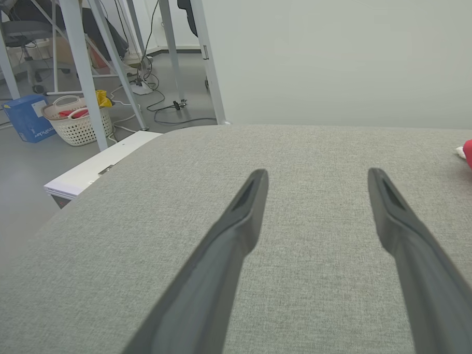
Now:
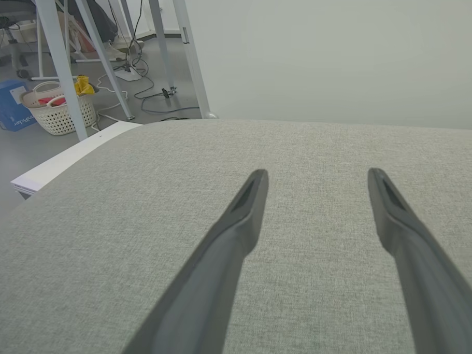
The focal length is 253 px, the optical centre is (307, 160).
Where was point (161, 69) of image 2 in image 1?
[172, 83]
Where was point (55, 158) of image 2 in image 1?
[83, 164]
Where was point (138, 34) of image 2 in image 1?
[147, 50]
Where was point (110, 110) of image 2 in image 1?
[125, 122]
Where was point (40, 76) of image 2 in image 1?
[55, 91]
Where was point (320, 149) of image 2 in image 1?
[331, 145]
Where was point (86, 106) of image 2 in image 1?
[104, 118]
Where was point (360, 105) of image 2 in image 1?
[363, 111]
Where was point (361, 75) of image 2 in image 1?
[363, 84]
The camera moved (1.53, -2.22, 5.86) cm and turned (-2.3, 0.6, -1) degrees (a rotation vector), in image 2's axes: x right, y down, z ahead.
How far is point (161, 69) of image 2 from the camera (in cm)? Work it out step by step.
Same point in image 1: (172, 83)
Lens distortion: small
Without the rotation = (172, 83) rotated by (2.3, -0.6, 1) degrees = (168, 69)
Parallax in x = 168 − 161 = 7 px, too small to triangulate
Depth by eye ≈ 186.2 cm
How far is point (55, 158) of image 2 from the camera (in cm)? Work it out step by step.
Same point in image 1: (83, 164)
Lens distortion: too large to triangulate
Depth by eye ≈ 64.2 cm
